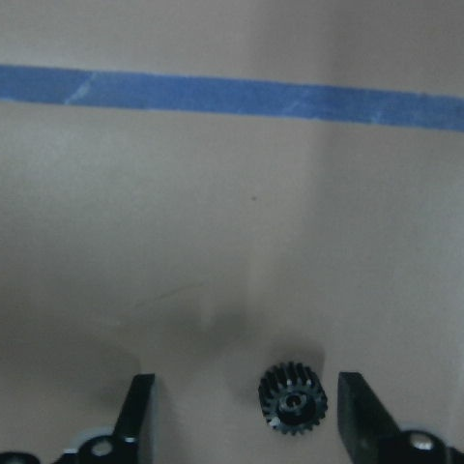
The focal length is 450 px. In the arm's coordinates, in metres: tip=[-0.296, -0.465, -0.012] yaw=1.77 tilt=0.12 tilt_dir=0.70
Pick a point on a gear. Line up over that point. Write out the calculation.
Gear: at (293, 396)
Where the gripper would land: (246, 394)
Offset right in the image ~ 0.014 m
Offset up in the image ~ 0.004 m
Image right, in the arm's axes = (cos(yaw), sin(yaw)) = (cos(1.77), sin(1.77)) = (-0.198, 0.980)
Image up, in the arm's axes = (-sin(yaw), cos(yaw)) = (-0.980, -0.198)
Move = offset right * image right + offset up * image up = 0.014 * (-0.198, 0.980) + 0.004 * (-0.980, -0.198) = (-0.007, 0.013) m
Goal = tip + move = (-0.296, -0.465) + (-0.007, 0.013) = (-0.303, -0.452) m
Distance to move = sqrt((-0.007)**2 + 0.013**2) = 0.015 m
Lined up before the move (within 0.02 m)? 0.015 < 0.02, so yes
